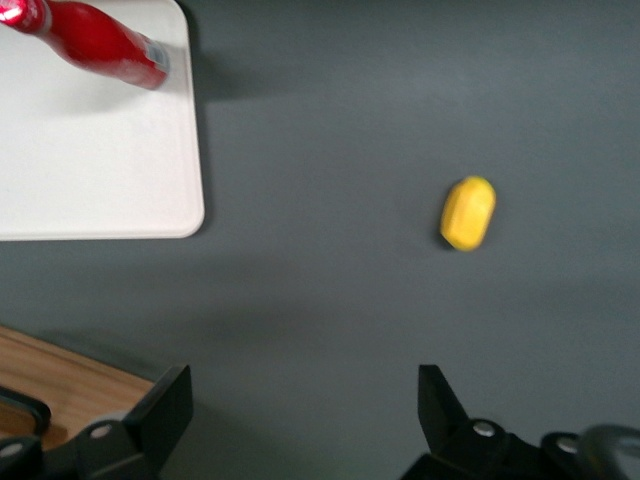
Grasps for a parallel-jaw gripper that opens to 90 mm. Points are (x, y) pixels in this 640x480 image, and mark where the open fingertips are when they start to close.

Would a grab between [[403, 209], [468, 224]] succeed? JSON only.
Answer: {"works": false, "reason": "finger_hits_object"}

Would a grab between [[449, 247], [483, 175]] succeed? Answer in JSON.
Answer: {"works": true}

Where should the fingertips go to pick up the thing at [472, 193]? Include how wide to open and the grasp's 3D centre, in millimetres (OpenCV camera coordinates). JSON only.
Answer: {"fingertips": [[428, 204], [497, 221]], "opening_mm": 84, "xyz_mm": [160, -32, 445]}

